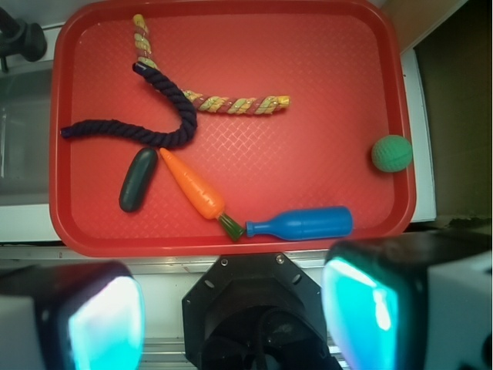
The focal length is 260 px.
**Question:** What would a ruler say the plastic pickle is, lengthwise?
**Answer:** approximately 2.8 in

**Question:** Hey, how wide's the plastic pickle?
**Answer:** approximately 1.0 in

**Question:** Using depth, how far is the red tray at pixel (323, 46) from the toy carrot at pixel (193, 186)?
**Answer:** approximately 8.9 in

